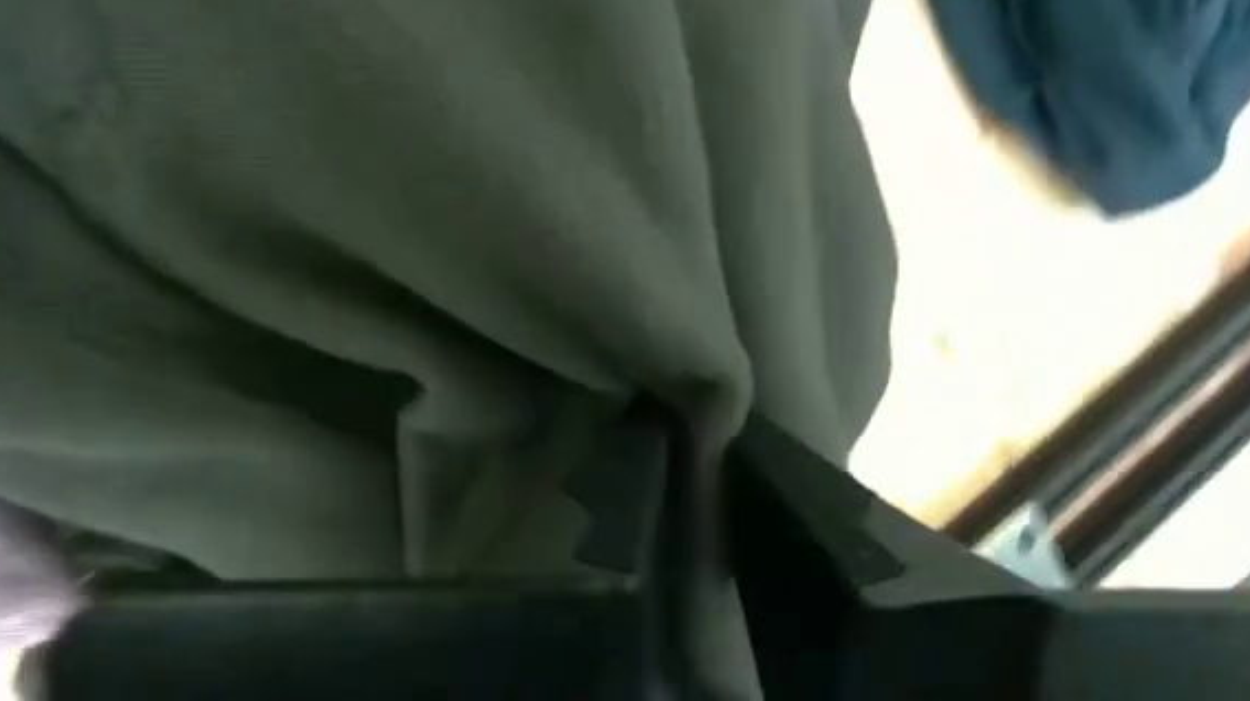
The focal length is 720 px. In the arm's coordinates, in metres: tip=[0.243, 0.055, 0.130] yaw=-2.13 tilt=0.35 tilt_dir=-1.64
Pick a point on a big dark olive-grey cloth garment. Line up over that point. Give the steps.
Big dark olive-grey cloth garment: at (360, 195)
Where the gripper would land: (534, 288)
Error right in the picture ≈ -0.047 m
Error up in the picture ≈ 0.035 m
Picture right, in the arm's axes = (cos(yaw), sin(yaw)) = (cos(-2.13), sin(-2.13)) = (-0.531, -0.848)
Picture up, in the arm's axes = (-sin(yaw), cos(yaw)) = (0.848, -0.531)
Move = error right * picture right + error up * picture up = -0.047 * (-0.531, -0.848) + 0.035 * (0.848, -0.531) = (0.055, 0.021) m
New position = tip + move = (0.243, 0.055) + (0.055, 0.021) = (0.298, 0.076) m
Length of the move = sqrt(0.055^2 + 0.021^2) = 0.059 m
Already lined up (within 0.02 m)? 0.059 >= 0.02, so no
